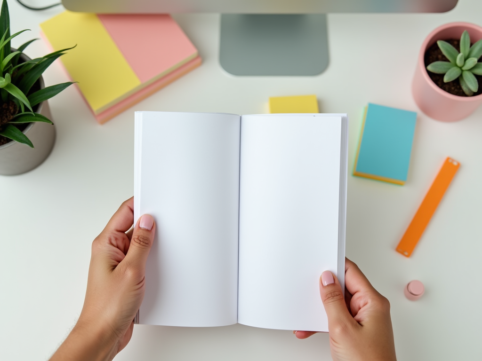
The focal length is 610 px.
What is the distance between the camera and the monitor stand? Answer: 0.721 meters
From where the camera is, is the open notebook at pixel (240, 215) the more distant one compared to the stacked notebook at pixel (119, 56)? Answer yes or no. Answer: no
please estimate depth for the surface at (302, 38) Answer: 0.721 meters
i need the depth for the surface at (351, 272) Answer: 0.609 meters
